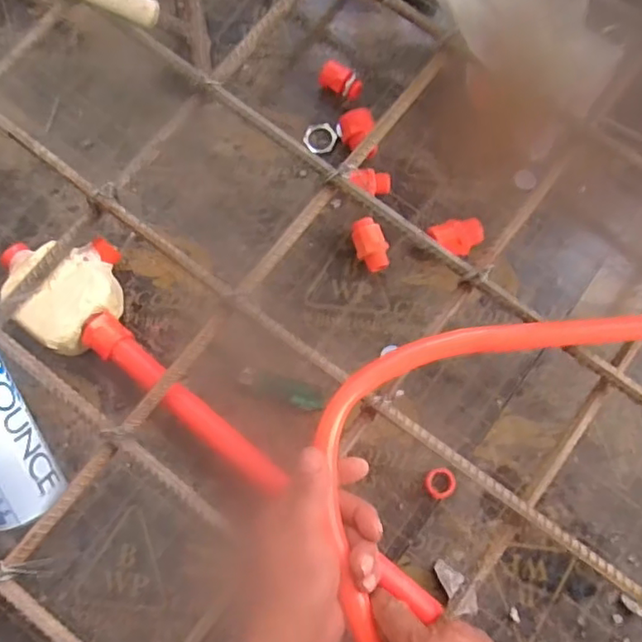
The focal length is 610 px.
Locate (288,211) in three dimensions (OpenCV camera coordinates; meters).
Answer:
(-0.032, -0.109, 0.602)

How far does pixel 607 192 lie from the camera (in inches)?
24.02

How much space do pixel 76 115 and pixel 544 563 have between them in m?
0.629

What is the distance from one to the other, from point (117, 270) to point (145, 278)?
0.030 metres

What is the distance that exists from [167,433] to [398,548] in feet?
0.772

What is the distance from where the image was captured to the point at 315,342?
576 millimetres

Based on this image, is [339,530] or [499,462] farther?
[499,462]

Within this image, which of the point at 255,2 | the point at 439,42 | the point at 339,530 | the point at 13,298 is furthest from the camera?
the point at 255,2

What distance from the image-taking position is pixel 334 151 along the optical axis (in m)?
0.615

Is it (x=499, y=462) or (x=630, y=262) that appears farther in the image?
(x=630, y=262)

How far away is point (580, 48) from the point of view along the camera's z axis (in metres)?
0.563

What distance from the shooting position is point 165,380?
52.1 cm

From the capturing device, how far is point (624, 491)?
55.2 cm

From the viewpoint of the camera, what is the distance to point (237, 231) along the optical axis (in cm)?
60.3

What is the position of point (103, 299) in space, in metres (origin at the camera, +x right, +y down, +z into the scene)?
(-0.196, -0.019, 0.545)

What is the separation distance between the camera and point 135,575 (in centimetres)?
53.9

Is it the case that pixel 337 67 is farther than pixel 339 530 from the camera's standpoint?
Yes

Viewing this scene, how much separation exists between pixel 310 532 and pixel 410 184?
35.9cm

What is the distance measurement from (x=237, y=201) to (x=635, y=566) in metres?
0.500

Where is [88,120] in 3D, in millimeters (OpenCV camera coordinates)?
(-240, -207, 626)

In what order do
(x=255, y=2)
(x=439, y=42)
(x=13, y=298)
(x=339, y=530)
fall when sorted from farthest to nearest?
1. (x=255, y=2)
2. (x=439, y=42)
3. (x=13, y=298)
4. (x=339, y=530)

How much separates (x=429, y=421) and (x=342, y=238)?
0.635ft

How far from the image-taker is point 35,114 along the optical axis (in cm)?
62.5
